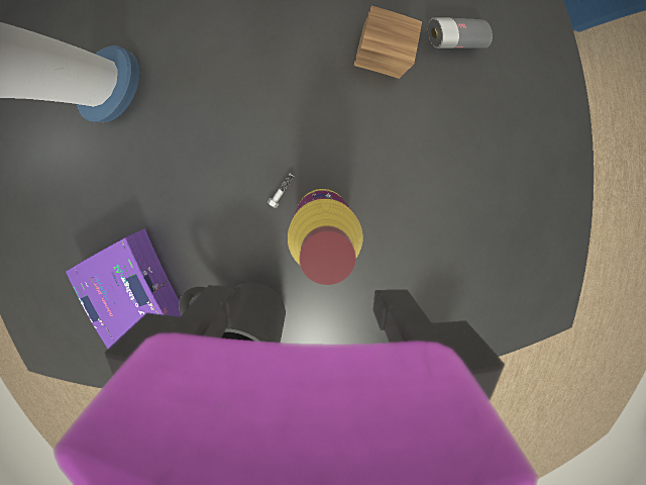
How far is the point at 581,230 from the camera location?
288 millimetres

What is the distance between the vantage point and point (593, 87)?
0.992m

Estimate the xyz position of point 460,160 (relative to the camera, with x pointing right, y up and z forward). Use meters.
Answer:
(0.143, 0.085, 0.263)

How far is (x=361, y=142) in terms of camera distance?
25.7cm

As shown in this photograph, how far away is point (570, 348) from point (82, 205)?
2702 mm

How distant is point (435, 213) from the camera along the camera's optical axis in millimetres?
278

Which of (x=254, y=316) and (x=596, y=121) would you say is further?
(x=596, y=121)

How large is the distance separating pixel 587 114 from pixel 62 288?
2.625 ft

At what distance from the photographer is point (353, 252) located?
0.148 metres

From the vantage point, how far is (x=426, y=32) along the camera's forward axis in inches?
8.84

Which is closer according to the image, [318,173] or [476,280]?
[318,173]

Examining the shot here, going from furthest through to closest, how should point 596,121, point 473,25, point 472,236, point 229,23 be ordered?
point 596,121 > point 472,236 > point 229,23 > point 473,25

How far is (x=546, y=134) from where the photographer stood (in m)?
0.253

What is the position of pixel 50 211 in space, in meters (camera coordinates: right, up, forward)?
(-0.376, 0.043, 0.262)

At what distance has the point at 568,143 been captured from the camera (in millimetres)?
255

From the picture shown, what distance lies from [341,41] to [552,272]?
0.390 meters

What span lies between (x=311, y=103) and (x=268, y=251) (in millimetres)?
152
